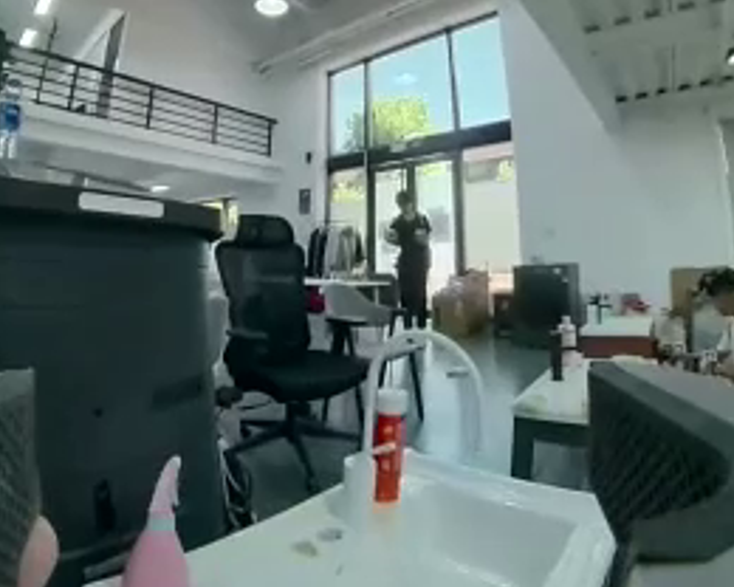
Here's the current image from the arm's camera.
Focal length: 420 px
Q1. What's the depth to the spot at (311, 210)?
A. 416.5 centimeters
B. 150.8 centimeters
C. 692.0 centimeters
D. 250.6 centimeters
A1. C.

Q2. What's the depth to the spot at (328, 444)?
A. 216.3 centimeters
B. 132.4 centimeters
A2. A.

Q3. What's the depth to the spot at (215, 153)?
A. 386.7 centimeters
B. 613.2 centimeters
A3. B.

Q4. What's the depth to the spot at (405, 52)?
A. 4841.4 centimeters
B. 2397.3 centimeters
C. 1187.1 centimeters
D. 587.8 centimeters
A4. D.

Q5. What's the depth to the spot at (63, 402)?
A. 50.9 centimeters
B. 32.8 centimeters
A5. A.

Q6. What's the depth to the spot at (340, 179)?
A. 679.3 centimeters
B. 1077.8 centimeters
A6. A.

